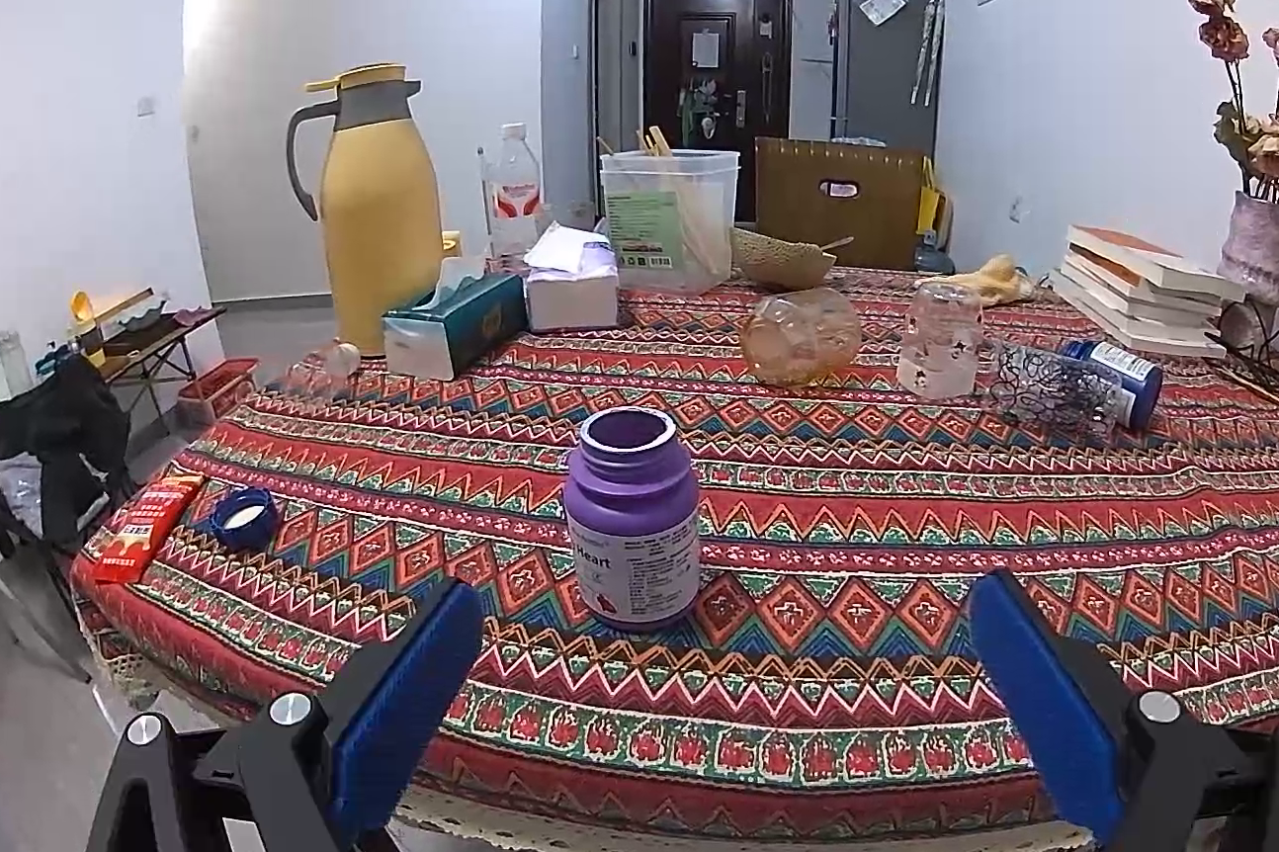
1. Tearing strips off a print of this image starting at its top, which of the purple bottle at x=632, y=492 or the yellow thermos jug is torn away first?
the yellow thermos jug
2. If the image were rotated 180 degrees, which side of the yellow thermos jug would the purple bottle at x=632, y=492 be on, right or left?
left
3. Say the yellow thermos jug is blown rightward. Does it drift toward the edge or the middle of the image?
the middle
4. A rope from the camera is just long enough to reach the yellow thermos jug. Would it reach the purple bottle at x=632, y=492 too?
yes
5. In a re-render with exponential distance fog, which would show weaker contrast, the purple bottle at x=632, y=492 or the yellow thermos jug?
the yellow thermos jug
